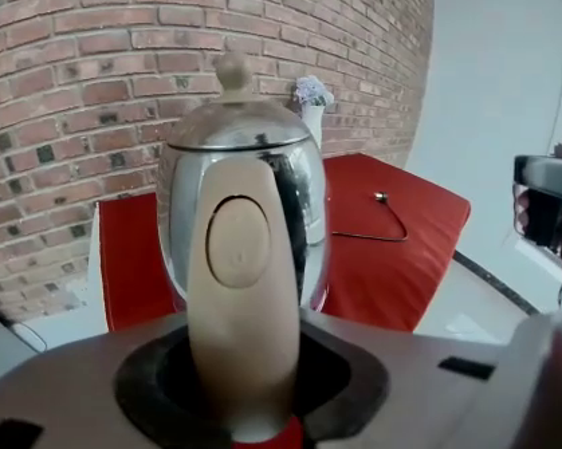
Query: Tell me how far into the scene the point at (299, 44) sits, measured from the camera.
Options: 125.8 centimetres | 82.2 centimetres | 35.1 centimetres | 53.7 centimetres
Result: 53.7 centimetres
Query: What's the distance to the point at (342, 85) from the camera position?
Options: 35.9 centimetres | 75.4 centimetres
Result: 75.4 centimetres
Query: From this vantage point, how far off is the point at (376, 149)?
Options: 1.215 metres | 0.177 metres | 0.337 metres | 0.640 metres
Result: 1.215 metres
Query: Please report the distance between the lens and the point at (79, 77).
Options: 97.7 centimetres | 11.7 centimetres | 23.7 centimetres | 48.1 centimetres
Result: 23.7 centimetres
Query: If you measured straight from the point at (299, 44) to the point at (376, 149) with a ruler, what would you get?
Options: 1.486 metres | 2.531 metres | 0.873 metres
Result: 0.873 metres
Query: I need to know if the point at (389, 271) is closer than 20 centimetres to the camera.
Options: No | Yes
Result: No
